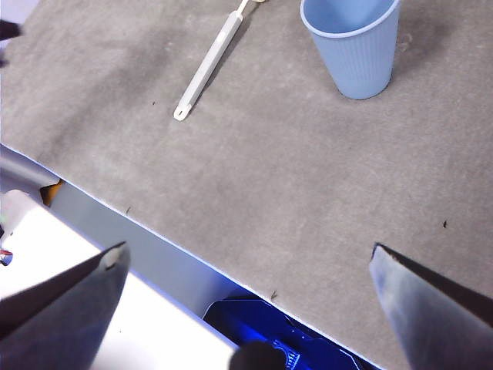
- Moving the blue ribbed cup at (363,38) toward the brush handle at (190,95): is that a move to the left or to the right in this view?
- Left.
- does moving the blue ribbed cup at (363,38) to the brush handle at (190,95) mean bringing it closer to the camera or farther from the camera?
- Farther.
